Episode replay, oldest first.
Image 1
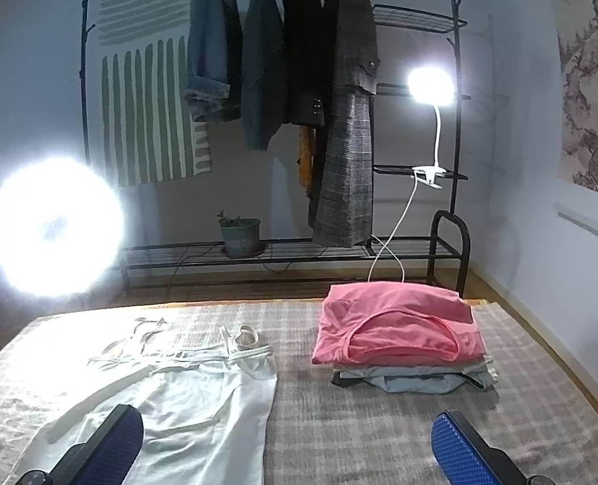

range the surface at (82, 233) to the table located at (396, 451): 77.0 centimetres
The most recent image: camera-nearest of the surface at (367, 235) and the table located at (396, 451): the table located at (396, 451)
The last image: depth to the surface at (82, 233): 70.3 centimetres
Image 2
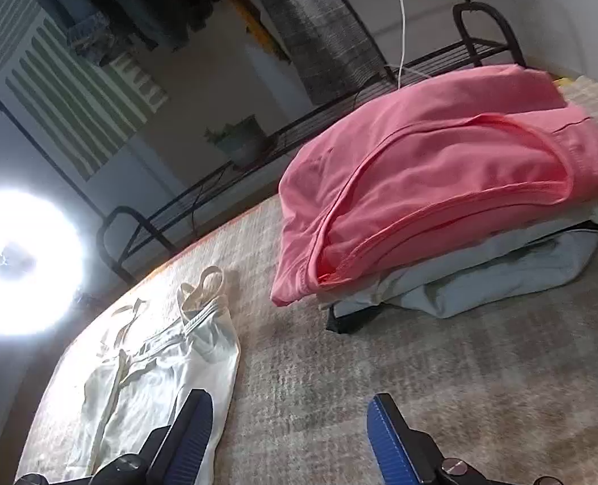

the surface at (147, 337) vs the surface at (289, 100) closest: the surface at (147, 337)
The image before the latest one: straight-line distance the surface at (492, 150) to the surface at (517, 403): 148.2 centimetres
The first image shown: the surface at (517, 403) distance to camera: 41.8 centimetres
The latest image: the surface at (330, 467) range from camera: 16.4 centimetres
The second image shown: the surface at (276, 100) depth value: 133.7 centimetres
